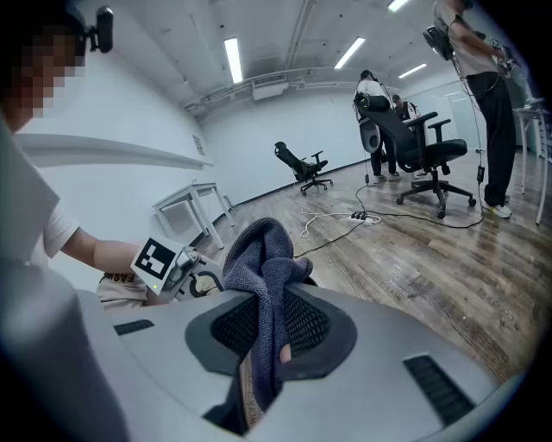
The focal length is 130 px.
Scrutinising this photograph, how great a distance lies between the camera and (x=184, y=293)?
194 mm

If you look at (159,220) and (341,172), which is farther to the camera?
(341,172)

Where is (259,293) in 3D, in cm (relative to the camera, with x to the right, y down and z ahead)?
(-1.1, 5.7, 9.2)

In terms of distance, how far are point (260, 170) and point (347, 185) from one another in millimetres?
2465

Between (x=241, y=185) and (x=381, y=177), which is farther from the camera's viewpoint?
(x=241, y=185)

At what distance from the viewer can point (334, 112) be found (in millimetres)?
3172

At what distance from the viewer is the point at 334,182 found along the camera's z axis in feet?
8.102

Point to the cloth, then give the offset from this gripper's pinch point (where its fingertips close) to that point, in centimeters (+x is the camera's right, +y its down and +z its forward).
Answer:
(263, 260), offset (-0.2, -1.9, 0.1)

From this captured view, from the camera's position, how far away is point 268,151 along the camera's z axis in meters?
3.481

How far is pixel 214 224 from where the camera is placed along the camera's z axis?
2731 millimetres

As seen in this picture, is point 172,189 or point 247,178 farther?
point 247,178

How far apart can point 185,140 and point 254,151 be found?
1.834 meters

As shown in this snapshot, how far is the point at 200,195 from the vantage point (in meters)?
1.486

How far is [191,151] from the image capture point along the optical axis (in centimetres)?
235.7

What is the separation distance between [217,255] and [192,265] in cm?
119.6

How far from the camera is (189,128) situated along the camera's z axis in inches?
96.04

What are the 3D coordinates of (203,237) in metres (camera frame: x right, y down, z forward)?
(-1.219, 0.321, 2.108)

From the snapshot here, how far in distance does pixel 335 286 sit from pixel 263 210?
197.3cm
